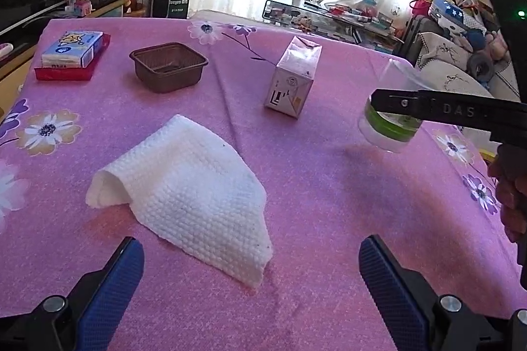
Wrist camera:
Q1. To centre the brown tray at pixel <172, 73> in a zoomed-in view, which direction should the view window pan, left or right?
A1. left

Q2. A hand reaching in from which edge of the photo is more likely to knock the brown tray at pixel <172, 73>, left or right?
A2. left

